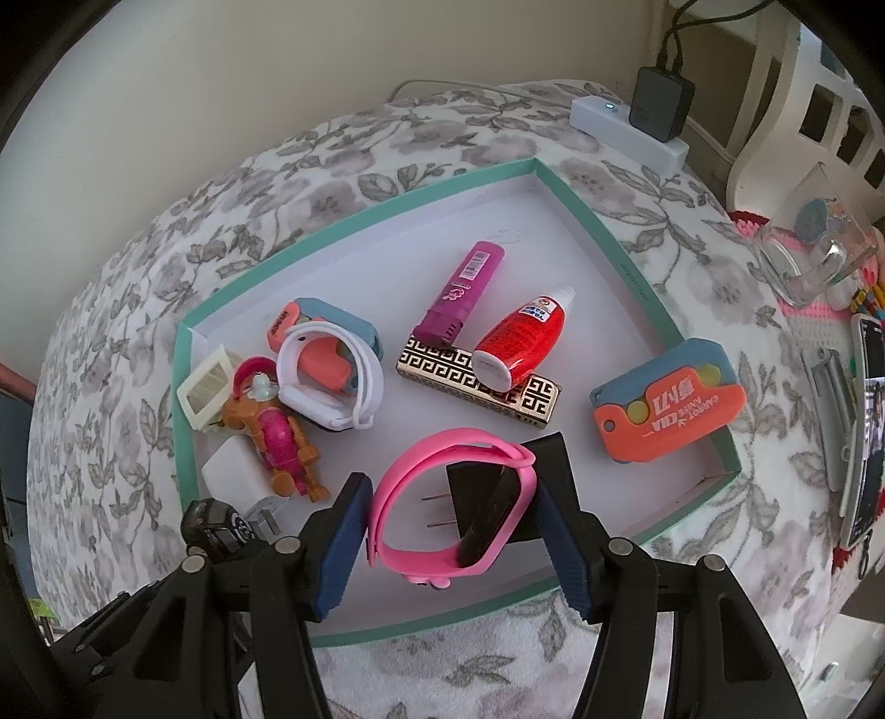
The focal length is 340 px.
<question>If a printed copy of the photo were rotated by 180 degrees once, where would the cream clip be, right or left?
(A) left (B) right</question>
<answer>(B)</answer>
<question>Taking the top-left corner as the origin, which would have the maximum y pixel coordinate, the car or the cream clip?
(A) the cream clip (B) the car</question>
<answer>(B)</answer>
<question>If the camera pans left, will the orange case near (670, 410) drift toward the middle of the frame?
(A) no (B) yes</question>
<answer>(A)</answer>
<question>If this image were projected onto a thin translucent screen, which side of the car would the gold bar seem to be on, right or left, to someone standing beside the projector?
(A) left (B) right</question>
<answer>(B)</answer>
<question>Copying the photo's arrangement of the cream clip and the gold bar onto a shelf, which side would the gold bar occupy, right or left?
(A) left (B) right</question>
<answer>(B)</answer>
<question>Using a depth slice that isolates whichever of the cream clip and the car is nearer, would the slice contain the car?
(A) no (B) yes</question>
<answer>(B)</answer>
